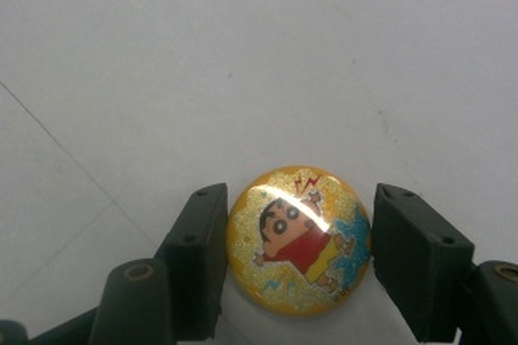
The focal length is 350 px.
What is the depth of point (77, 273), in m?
0.11
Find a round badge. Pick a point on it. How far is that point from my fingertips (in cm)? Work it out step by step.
Where the fingertips would meet: at (298, 212), depth ~ 11.2 cm
Round badge: at (297, 231), depth ~ 8.6 cm
Forward = object depth - fingertip depth = 8.6 - 11.2 = -2.6 cm
Right of the fingertips ~ -0.2 cm
Down from the fingertips ~ 0.3 cm
Total distance = sqrt(forward**2 + right**2 + down**2) = sqrt((-2.6)**2 + (-0.2)**2 + 0.3**2) = 2.6 cm
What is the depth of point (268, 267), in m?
0.09
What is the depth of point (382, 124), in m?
0.12
